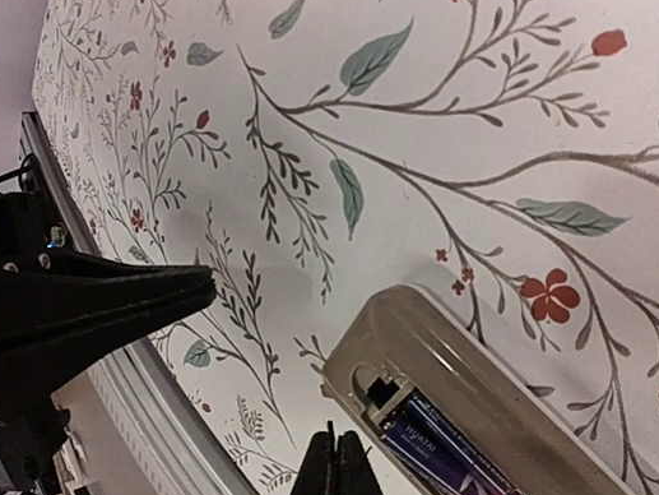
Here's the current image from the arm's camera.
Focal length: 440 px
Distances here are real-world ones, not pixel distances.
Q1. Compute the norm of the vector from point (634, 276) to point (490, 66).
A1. ~2.6 in.

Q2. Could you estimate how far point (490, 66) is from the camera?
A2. ~4.1 in.

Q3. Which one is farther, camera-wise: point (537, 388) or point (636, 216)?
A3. Point (537, 388).

